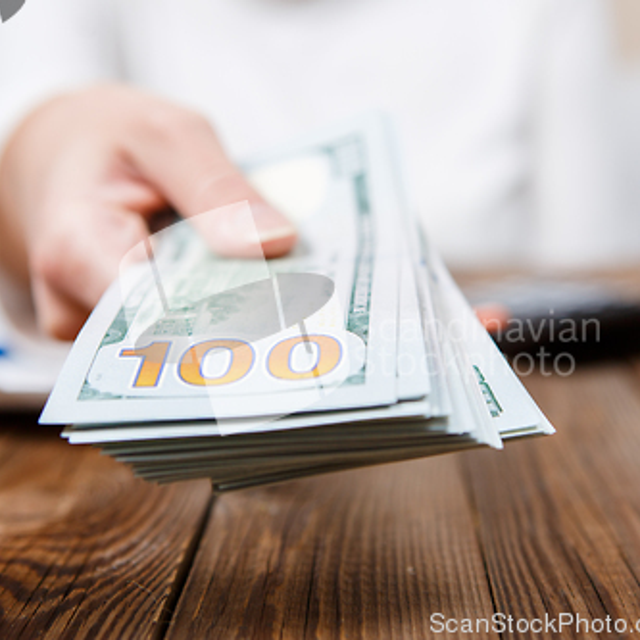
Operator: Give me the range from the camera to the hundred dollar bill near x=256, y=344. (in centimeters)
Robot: 15.8 centimeters.
